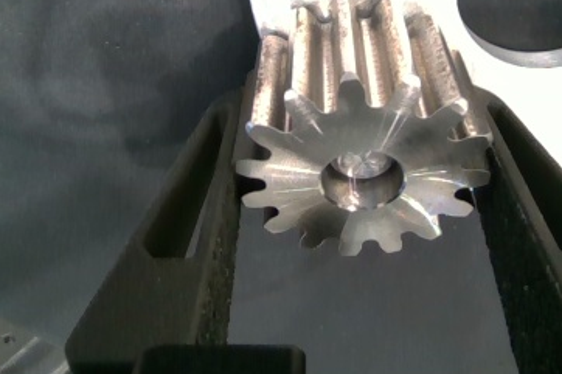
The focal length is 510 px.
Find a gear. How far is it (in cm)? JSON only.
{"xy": [376, 140], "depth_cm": 9.3}
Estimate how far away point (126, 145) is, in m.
0.142
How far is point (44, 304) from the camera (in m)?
0.196
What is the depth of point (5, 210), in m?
0.160
